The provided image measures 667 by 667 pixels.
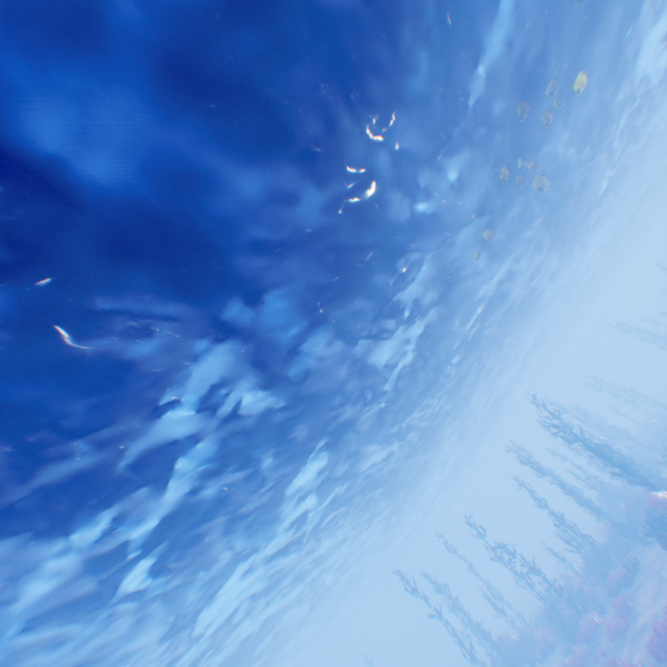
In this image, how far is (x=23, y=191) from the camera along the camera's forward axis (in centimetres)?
461

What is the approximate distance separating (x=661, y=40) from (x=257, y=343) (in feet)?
80.9

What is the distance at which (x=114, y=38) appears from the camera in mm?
4426

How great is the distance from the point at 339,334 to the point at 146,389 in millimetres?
6011

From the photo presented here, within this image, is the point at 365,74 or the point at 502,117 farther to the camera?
the point at 502,117

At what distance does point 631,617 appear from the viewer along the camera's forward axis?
1454 centimetres

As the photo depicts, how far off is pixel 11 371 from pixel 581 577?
29.4 meters

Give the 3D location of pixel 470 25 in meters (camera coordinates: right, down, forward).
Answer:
(3.38, -7.60, 8.23)

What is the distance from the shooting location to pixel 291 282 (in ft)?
28.7

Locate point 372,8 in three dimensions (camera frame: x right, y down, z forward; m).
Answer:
(0.76, -6.28, 6.45)

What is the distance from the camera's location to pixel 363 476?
70.7ft

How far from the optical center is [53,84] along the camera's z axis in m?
4.29

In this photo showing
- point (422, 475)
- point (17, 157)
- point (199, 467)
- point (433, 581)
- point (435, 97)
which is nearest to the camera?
point (17, 157)

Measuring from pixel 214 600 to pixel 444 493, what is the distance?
4838 centimetres

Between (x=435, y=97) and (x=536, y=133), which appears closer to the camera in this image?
(x=435, y=97)

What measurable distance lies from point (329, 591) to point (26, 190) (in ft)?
136

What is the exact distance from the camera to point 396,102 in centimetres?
797

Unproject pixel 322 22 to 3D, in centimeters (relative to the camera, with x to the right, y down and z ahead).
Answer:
(-20, -559, 599)

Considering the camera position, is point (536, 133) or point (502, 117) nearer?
point (502, 117)

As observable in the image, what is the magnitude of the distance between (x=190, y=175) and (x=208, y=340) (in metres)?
3.65

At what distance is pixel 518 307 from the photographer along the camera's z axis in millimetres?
25094

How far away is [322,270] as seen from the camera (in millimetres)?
9273

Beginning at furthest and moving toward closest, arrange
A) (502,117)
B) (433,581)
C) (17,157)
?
1. (433,581)
2. (502,117)
3. (17,157)
